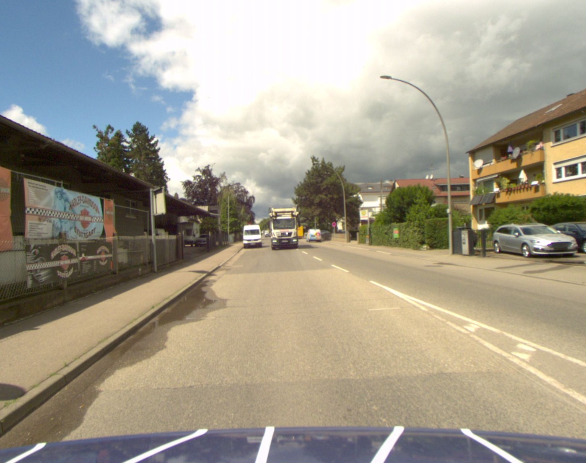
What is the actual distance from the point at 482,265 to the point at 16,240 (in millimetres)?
16593

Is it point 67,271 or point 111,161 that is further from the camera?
point 111,161

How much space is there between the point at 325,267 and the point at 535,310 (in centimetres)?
996

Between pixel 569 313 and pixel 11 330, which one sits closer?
pixel 11 330

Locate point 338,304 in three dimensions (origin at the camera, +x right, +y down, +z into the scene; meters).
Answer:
(0.99, 1.65, 8.65)

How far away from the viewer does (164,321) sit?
7615 millimetres

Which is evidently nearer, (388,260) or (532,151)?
(388,260)

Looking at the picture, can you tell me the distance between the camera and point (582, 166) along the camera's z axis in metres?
27.9

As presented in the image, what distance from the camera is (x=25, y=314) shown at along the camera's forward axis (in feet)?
21.9

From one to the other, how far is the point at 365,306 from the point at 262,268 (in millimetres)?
10210

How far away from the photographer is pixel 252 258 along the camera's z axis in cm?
2508

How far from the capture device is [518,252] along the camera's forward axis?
18.3 meters

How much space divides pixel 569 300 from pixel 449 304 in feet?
9.33

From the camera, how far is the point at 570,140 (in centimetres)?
2886

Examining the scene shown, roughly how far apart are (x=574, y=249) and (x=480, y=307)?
37.8ft

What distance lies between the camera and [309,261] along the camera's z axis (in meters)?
21.3

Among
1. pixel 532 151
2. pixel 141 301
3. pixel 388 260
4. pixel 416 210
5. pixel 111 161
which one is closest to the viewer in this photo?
pixel 141 301

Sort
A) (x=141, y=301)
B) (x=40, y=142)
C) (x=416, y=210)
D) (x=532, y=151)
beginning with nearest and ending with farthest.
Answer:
(x=141, y=301)
(x=40, y=142)
(x=416, y=210)
(x=532, y=151)

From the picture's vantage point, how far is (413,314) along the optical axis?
7.44 metres

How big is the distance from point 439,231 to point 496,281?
1412cm

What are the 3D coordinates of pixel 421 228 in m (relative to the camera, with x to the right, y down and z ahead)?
(8.41, -0.20, 25.92)

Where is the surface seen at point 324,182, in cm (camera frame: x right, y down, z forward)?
(422, -699, 5510)

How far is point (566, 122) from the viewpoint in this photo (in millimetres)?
29074
